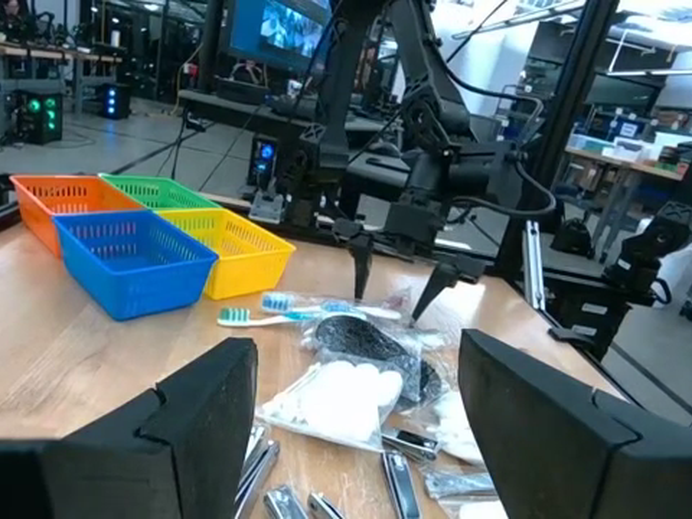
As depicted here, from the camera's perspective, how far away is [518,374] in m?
0.083

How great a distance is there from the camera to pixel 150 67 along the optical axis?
4.360 meters

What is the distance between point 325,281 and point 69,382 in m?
0.353

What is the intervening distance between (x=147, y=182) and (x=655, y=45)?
15.547 ft

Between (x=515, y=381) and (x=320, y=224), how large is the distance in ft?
2.389

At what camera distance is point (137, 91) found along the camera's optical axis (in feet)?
14.546

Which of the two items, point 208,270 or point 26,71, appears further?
point 26,71

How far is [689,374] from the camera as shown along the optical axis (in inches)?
113.34

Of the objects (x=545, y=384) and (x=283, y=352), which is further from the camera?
(x=283, y=352)

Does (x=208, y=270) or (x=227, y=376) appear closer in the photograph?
(x=227, y=376)

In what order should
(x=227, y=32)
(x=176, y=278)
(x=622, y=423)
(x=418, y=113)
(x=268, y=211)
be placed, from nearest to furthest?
1. (x=622, y=423)
2. (x=176, y=278)
3. (x=418, y=113)
4. (x=268, y=211)
5. (x=227, y=32)

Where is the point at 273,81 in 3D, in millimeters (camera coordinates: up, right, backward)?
(537, -221, -1399)

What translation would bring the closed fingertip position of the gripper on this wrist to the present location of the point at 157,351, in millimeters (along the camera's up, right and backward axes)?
(-60, -167, -286)

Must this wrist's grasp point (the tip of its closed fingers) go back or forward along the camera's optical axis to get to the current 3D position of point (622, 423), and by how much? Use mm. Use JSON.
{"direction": "back", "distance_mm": 43}

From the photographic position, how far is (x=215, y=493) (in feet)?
0.244

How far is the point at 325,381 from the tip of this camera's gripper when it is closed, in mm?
281

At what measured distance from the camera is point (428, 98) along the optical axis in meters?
0.555

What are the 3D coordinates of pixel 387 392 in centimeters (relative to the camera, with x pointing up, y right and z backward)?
(-10.5, 3.2, -36.8)

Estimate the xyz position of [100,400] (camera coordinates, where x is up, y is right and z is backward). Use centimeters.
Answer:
(-10.2, -17.8, -32.4)

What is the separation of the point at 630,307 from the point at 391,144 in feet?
3.288

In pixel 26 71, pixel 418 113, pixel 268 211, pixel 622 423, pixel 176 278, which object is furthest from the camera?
pixel 26 71

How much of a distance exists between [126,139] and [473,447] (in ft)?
15.686

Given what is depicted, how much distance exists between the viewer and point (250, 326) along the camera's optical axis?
0.470 m

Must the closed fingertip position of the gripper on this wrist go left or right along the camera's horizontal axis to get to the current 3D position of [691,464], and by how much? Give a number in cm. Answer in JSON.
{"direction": "right", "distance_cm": 3.4}

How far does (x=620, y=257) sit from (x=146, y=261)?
2.687ft

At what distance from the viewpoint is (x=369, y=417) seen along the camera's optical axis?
343 millimetres

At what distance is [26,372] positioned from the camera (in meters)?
0.330
